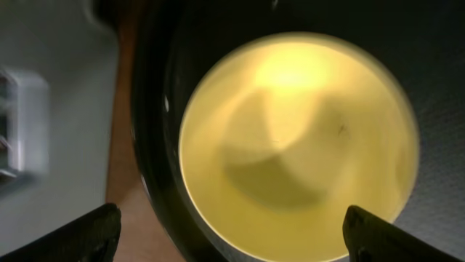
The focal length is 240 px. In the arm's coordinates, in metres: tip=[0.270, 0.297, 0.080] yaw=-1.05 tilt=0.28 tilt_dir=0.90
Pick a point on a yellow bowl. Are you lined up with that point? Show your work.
Yellow bowl: pixel (299, 138)
Where the gripper would land: (242, 158)
Offset right in the picture ≈ 0.042 m
Offset up in the picture ≈ 0.016 m
Picture right, in the arm's axes = (cos(yaw), sin(yaw)) = (cos(-1.05), sin(-1.05)) = (0.498, -0.867)
Picture up, in the arm's axes = (-sin(yaw), cos(yaw)) = (0.867, 0.498)
Move = offset right × picture right + offset up × picture up = 0.042 × (0.498, -0.867) + 0.016 × (0.867, 0.498) = (0.035, -0.028) m
Goal = tip + move = (0.270, 0.297) + (0.035, -0.028) = (0.305, 0.269) m
Length of the move = √(0.035² + (-0.028)²) = 0.045 m
Lined up (within 0.02 m)? 0.045 ≥ 0.02, so no
